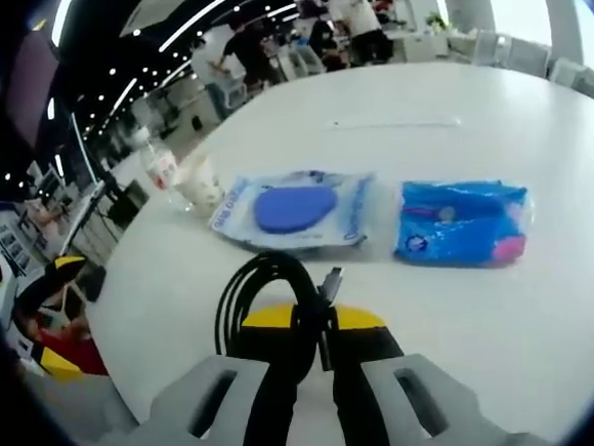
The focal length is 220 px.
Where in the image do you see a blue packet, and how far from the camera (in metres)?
[462,220], 0.154 metres

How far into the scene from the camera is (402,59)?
1.922m

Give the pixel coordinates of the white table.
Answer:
[513,318]

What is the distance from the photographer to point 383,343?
0.070 meters

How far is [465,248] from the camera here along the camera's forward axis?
14.2 centimetres

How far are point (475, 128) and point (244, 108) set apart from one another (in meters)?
0.830

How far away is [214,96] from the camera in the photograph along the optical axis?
108.60 inches

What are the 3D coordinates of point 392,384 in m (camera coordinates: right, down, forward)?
(0.028, 0.051, 0.048)

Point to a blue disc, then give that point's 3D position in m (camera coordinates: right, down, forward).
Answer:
(293, 210), at (-0.004, -0.014, 0.249)

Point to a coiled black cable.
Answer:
(257,297)

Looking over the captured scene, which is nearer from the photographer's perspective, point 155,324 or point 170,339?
point 170,339

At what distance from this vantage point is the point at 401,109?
0.356m

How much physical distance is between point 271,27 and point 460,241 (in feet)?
11.466

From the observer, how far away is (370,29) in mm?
1500

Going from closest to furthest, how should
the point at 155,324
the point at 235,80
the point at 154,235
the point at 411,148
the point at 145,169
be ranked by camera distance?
1. the point at 155,324
2. the point at 411,148
3. the point at 145,169
4. the point at 154,235
5. the point at 235,80

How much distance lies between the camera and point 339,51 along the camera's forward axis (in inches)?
71.04

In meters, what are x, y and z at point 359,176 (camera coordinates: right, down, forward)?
(0.075, -0.055, 0.247)

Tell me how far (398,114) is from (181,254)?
1.483ft

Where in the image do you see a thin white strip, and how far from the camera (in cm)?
(395, 123), 32.5 cm

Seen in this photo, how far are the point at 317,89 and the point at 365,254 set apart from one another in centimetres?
63.8

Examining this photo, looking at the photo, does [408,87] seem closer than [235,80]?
Yes

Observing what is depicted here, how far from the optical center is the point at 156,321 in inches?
9.01
